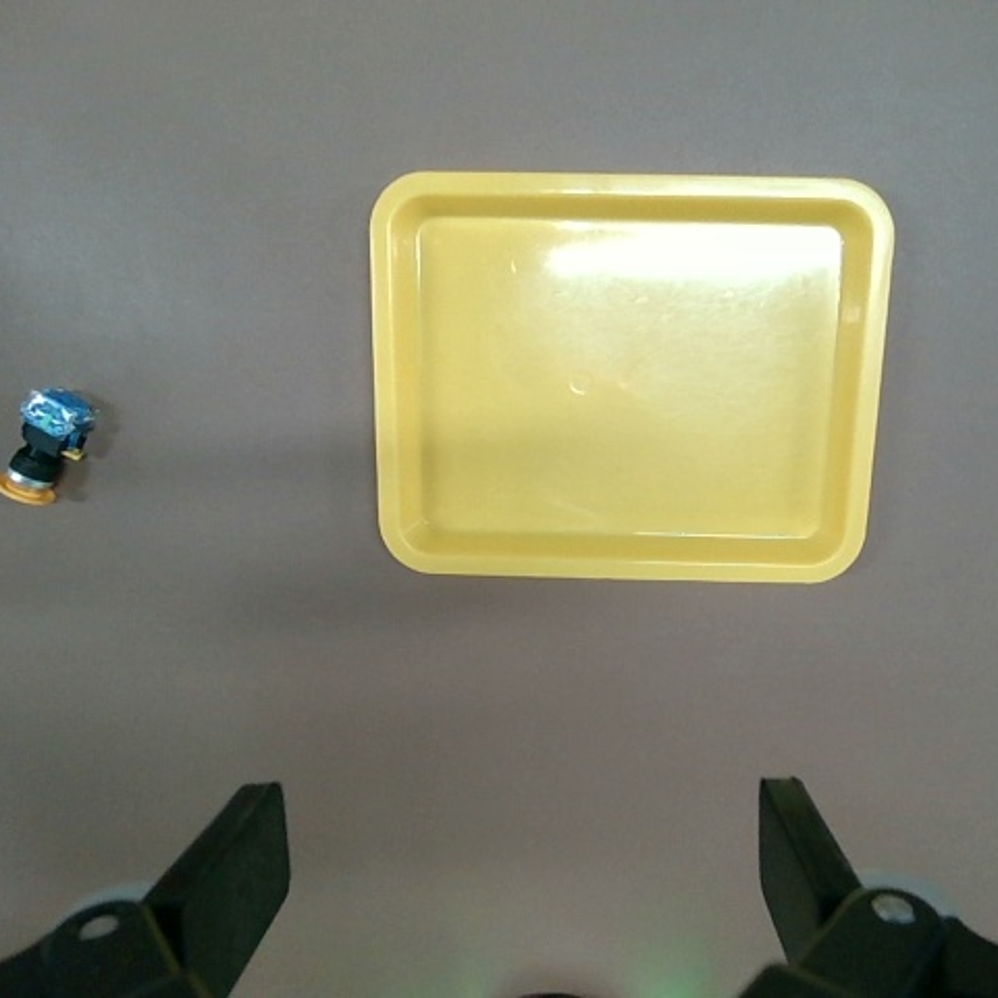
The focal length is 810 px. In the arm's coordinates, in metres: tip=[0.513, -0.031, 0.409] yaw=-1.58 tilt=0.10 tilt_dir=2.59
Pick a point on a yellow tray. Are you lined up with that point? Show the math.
Yellow tray: at (633, 375)
Spot straight below the gripper: (586, 469)
Error right in the picture ≈ 0.032 m
Error up in the picture ≈ 0.065 m
Picture right, in the arm's axes = (cos(yaw), sin(yaw)) = (cos(-1.58), sin(-1.58)) = (-0.009, -1.000)
Picture up, in the arm's axes = (-sin(yaw), cos(yaw)) = (1.000, -0.009)
Move = error right * picture right + error up * picture up = 0.032 * (-0.009, -1.000) + 0.065 * (1.000, -0.009) = (0.065, -0.033) m
Target = tip + move = (0.513, -0.031) + (0.065, -0.033) = (0.578, -0.064) m
Length of the move = sqrt(0.065^2 + (-0.033)^2) = 0.073 m
Lined up (within 0.02 m)? 0.073 >= 0.02, so no
